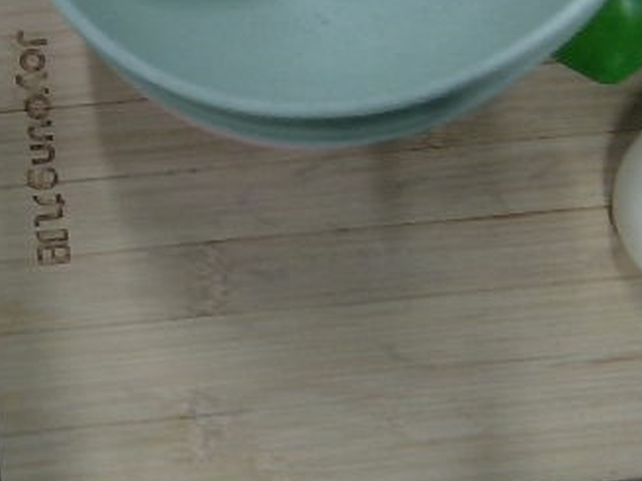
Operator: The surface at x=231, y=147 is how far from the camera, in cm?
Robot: Around 27.3 cm.
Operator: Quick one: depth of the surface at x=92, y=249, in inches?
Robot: Around 10.6 in.
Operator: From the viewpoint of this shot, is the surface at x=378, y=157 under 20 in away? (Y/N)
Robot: Y.
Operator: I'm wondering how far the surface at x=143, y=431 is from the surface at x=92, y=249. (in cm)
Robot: Around 5.9 cm.
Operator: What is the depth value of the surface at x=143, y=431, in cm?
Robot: Around 27.7 cm.
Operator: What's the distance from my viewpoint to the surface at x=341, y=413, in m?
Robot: Around 0.284 m.
